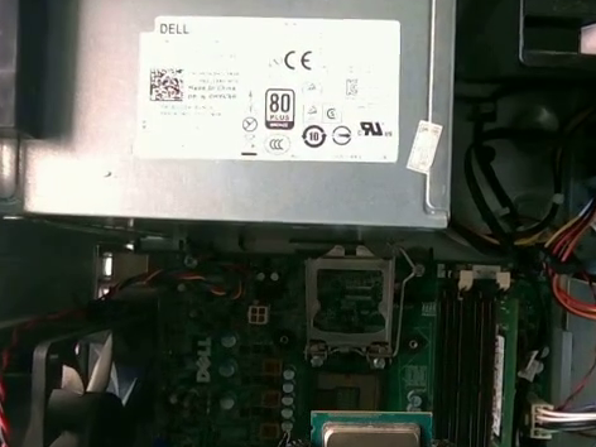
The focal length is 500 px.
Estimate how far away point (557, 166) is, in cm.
28.5
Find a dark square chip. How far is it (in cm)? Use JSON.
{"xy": [346, 389], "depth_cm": 29.1}
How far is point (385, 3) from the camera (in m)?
0.149
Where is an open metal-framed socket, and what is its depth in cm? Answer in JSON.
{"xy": [346, 306], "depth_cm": 29.2}
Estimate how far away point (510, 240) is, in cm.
28.1
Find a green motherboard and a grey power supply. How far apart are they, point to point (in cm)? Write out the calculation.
Green motherboard: pixel (256, 371), depth ≈ 29.1 cm
Grey power supply: pixel (244, 94), depth ≈ 14.9 cm
Difference across the image ≈ 11.6 cm
Depth difference = 29.1 - 14.9 = 14.2 cm
Distance = √(difference across the image² + depth difference²) = √(11.6² + 14.2²) = 18.3 cm
